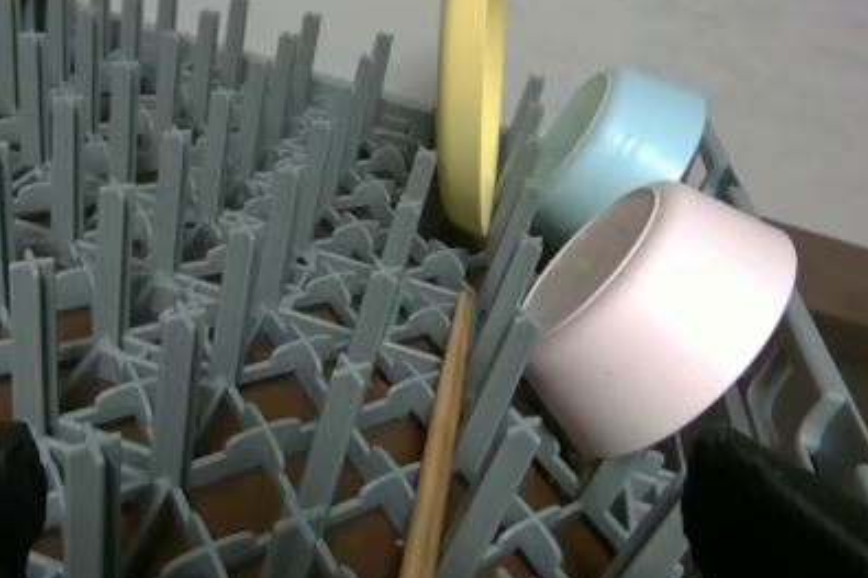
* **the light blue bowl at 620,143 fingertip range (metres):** 0.31
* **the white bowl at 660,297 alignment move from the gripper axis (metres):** 0.11 right; 0.06 down
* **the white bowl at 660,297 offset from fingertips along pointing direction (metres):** 0.14
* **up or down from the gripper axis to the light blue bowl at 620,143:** down
